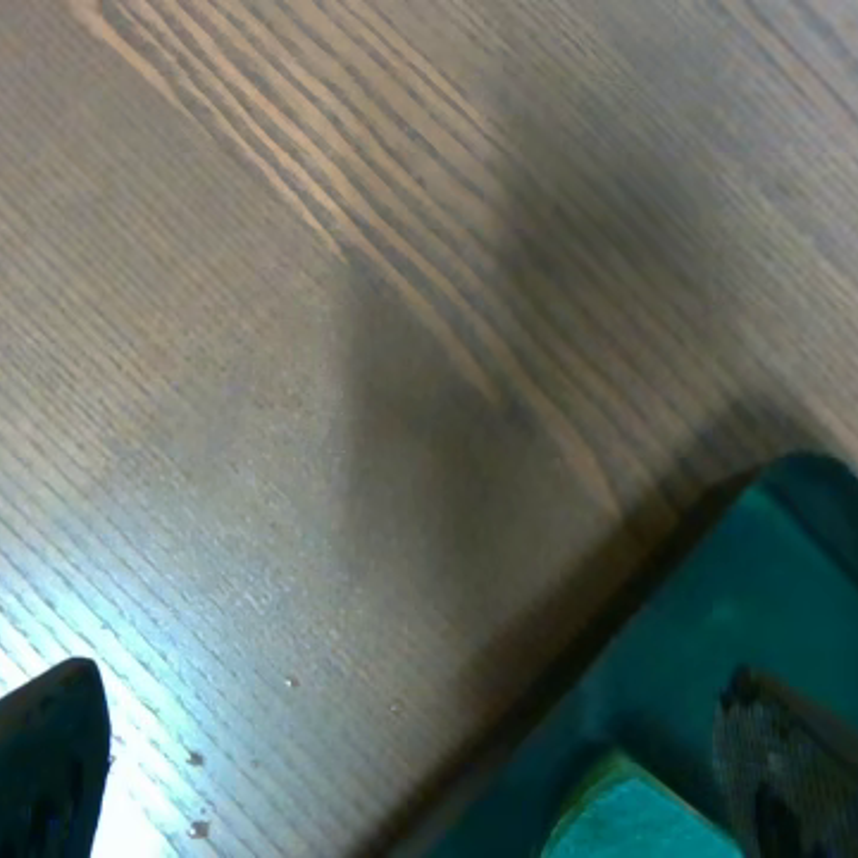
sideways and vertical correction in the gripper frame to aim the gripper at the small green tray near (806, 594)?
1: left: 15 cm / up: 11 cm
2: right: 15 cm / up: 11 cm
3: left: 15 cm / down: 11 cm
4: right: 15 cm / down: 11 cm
4: right: 15 cm / down: 11 cm
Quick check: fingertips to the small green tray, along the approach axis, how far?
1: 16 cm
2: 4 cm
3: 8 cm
1: 16 cm
